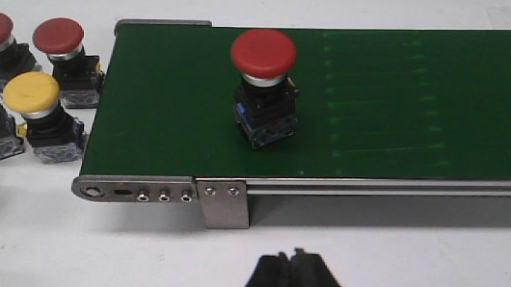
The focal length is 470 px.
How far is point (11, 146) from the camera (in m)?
0.392
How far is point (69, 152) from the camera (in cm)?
38.9
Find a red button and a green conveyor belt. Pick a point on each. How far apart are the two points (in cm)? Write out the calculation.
Red button: pixel (263, 53), depth ≈ 28.3 cm
Green conveyor belt: pixel (445, 104), depth ≈ 35.6 cm
Offset in the image plane ≈ 13.4 cm
Depth offset = 35.6 − 28.3 = 7.3 cm
Total distance = √(offset in the image plane² + depth offset²) = √(13.4² + 7.3²) = 15.3 cm
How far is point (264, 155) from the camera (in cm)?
32.5
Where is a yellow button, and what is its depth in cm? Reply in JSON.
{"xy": [30, 92], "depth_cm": 34.1}
